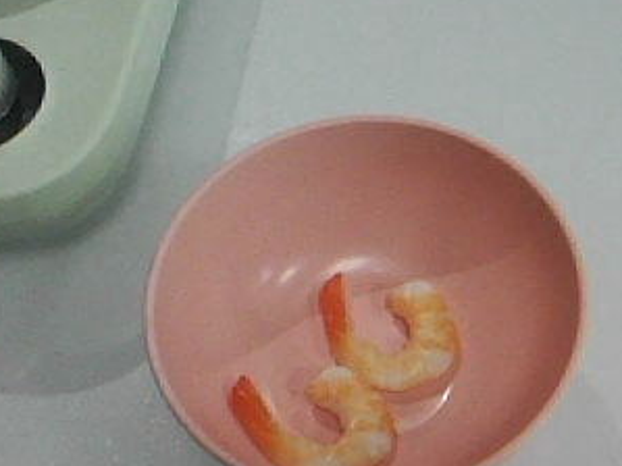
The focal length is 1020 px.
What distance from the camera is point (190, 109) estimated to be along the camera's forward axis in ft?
1.42

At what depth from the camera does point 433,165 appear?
34.7 cm

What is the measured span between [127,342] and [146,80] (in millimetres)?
94

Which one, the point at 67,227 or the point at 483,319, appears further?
the point at 67,227

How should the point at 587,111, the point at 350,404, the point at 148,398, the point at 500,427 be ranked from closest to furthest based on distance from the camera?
1. the point at 500,427
2. the point at 350,404
3. the point at 148,398
4. the point at 587,111

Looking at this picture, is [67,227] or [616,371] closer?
[616,371]

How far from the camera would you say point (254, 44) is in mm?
449

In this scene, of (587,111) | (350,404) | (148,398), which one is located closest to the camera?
(350,404)

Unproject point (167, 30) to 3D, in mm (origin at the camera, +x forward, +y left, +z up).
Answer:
(397, 52, 74)

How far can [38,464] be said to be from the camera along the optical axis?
35.6 centimetres

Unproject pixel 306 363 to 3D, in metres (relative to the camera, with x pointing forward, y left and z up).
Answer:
(0.351, 0.002, -0.045)

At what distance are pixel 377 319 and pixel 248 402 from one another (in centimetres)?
5.5

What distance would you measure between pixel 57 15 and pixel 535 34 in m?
0.19

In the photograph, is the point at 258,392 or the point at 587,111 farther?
the point at 587,111

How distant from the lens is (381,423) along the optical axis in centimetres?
33.1

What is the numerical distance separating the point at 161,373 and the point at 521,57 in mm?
219

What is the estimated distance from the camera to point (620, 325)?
35.5cm

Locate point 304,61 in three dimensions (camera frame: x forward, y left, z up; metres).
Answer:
(0.441, 0.002, 0.072)

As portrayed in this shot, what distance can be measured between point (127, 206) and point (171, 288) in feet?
0.31

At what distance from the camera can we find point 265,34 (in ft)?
1.48

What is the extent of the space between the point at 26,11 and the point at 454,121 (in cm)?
16.3

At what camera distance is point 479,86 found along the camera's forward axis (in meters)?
0.42

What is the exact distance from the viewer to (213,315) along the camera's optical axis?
339 millimetres
